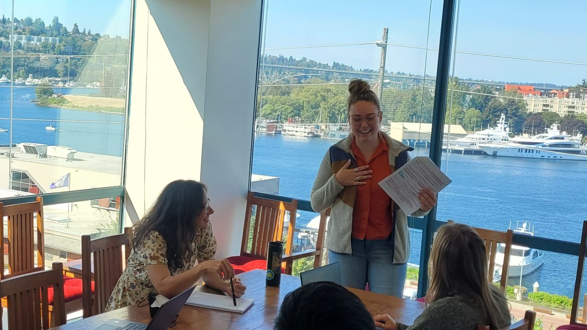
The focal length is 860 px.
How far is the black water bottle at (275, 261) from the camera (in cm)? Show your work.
Endpoints: (276, 240), (272, 286)
Real size ≈ 21.5 cm
Apparent size = √((276 − 272)² + (286 − 240)²) = 46 px
Distance = focal length × real size ÷ apparent size = 860 × 21.5 ÷ 46 = 402.0 cm
